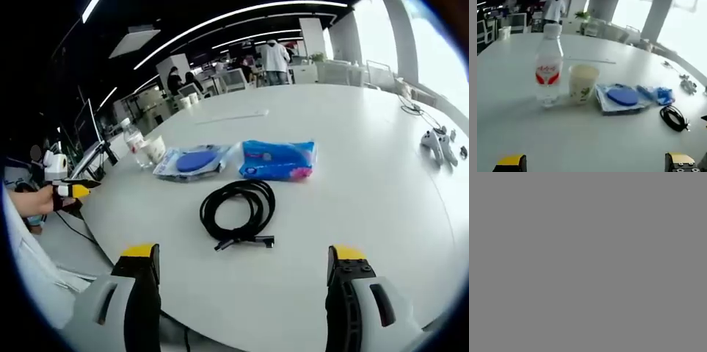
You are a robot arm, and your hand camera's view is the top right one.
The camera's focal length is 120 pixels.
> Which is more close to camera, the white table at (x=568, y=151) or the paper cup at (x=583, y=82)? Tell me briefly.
It's the white table.
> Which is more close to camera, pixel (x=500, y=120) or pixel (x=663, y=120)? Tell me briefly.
It's pixel (x=500, y=120).
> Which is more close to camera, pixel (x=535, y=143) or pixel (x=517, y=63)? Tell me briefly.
It's pixel (x=535, y=143).
